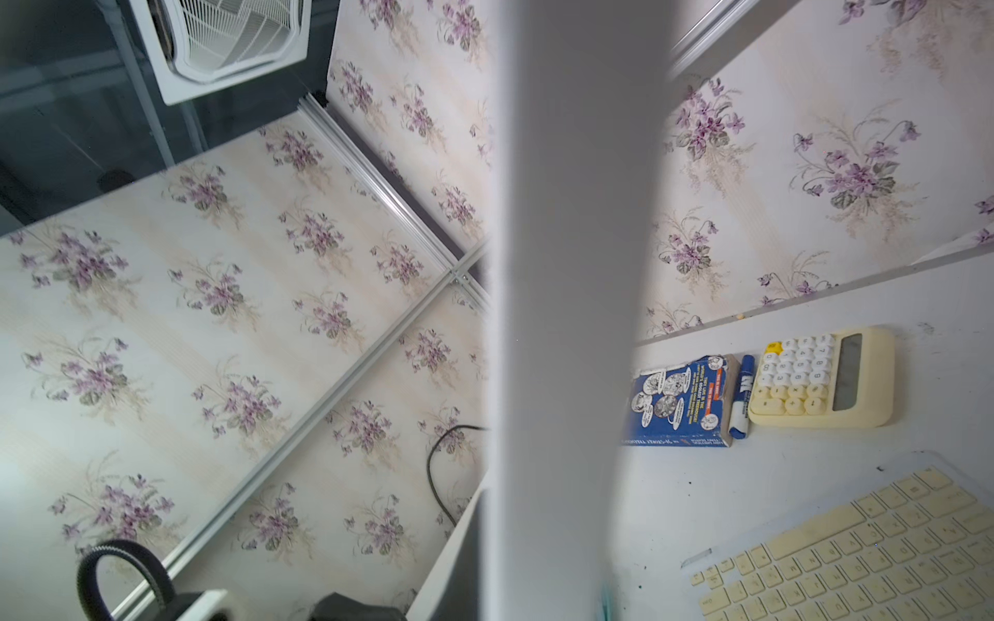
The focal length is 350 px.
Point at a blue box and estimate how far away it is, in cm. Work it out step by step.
Location: (681, 397)
Endpoints: (680, 445), (681, 365)
Span in pixels = √((681 − 680)² + (445 − 365)²) = 80 px
Physical span ≈ 11.7 cm
Distance = focal length × physical span / span in pixels = 350 × 11.7 / 80 = 51.2 cm
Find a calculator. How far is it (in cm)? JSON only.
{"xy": [823, 378], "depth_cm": 38.9}
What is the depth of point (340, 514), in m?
0.721
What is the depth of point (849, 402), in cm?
35.8
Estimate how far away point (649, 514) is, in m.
0.456
